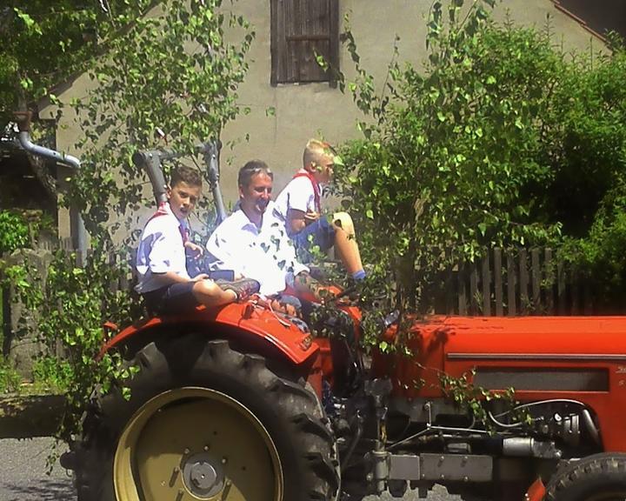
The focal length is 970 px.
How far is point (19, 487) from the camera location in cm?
626

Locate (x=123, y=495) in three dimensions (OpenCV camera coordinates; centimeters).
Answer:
(-84, 108, 429)

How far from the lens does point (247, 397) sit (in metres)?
4.17

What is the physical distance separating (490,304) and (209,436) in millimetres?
4877

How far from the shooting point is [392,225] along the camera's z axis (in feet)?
14.5

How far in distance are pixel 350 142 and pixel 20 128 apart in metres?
2.11

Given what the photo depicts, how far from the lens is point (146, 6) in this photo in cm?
475

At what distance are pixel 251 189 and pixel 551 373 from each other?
1722 mm

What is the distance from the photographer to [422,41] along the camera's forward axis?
12422 mm

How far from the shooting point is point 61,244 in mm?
5016

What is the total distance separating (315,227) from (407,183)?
1.87 feet

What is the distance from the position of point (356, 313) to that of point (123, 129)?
4.81 feet

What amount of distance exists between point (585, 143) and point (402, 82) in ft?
16.1

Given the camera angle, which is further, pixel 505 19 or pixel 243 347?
pixel 505 19

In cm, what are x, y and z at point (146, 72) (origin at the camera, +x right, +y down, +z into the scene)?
(-82, -88, 482)

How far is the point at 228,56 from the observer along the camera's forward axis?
5.04 m

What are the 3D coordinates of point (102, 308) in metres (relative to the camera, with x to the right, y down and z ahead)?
(-1.00, 0.27, 4.62)

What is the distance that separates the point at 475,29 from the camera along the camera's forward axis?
4.18 m

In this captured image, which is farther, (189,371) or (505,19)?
(505,19)

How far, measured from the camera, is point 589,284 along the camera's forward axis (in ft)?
29.1
